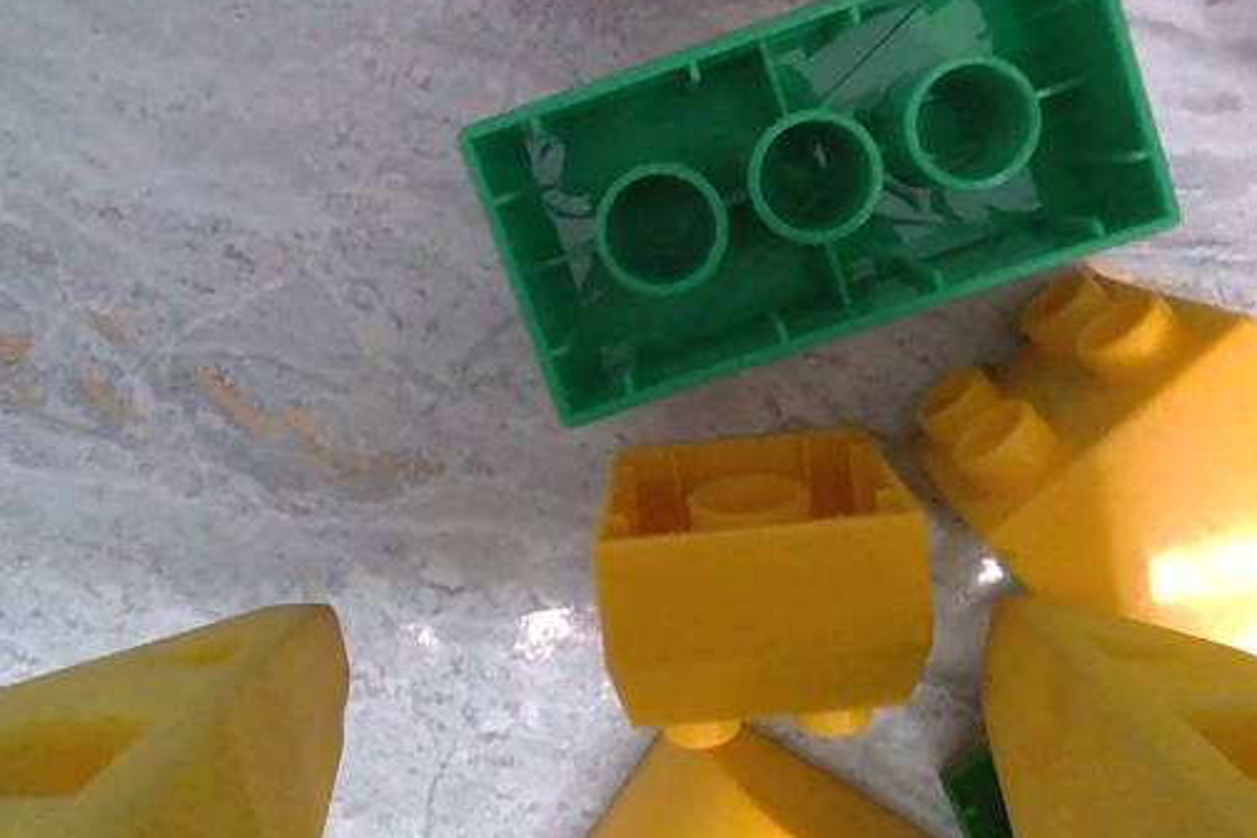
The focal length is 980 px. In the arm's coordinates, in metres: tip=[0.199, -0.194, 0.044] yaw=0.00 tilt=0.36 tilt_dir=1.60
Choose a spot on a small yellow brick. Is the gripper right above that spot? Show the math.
Small yellow brick: pixel (756, 574)
Spot straight below the gripper: (659, 656)
Gap right in the image ~ 0.009 m
Gap up in the image ~ 0.008 m
Image right, in the arm's axes = (cos(yaw), sin(yaw)) = (cos(0.00), sin(0.00)) = (1.000, 0.000)
Image up, in the arm's axes = (-sin(yaw), cos(yaw)) = (0.000, 1.000)
Move = gap right * image right + gap up * image up = 0.009 * (1.000, 0.000) + 0.008 * (0.000, 1.000) = (0.009, 0.008) m
New position = tip + move = (0.199, -0.194) + (0.009, 0.008) = (0.208, -0.186) m
Distance to move = sqrt(0.009**2 + 0.008**2) = 0.012 m
Lined up (within 0.02 m)? 0.012 < 0.02, so yes
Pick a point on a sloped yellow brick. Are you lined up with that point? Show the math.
Sloped yellow brick: pixel (1158, 475)
Spot straight below the gripper: (659, 656)
Gap right in the image ~ 0.048 m
Gap up in the image ~ 0.016 m
Image right, in the arm's axes = (cos(yaw), sin(yaw)) = (cos(0.00), sin(0.00)) = (1.000, 0.000)
Image up, in the arm's axes = (-sin(yaw), cos(yaw)) = (0.000, 1.000)
Move = gap right * image right + gap up * image up = 0.048 * (1.000, 0.000) + 0.016 * (0.000, 1.000) = (0.048, 0.016) m
New position = tip + move = (0.199, -0.194) + (0.048, 0.016) = (0.247, -0.178) m
Distance to move = sqrt(0.048**2 + 0.016**2) = 0.051 m
Lined up (within 0.02 m)? 0.051 >= 0.02, so no
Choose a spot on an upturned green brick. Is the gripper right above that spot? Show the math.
Upturned green brick: pixel (816, 163)
Spot straight below the gripper: (659, 656)
Gap right in the image ~ 0.018 m
Gap up in the image ~ 0.047 m
Image right, in the arm's axes = (cos(yaw), sin(yaw)) = (cos(0.00), sin(0.00)) = (1.000, 0.000)
Image up, in the arm's axes = (-sin(yaw), cos(yaw)) = (0.000, 1.000)
Move = gap right * image right + gap up * image up = 0.018 * (1.000, 0.000) + 0.047 * (0.000, 1.000) = (0.018, 0.047) m
New position = tip + move = (0.199, -0.194) + (0.018, 0.047) = (0.217, -0.147) m
Distance to move = sqrt(0.018**2 + 0.047**2) = 0.050 m
Lined up (within 0.02 m)? 0.050 >= 0.02, so no
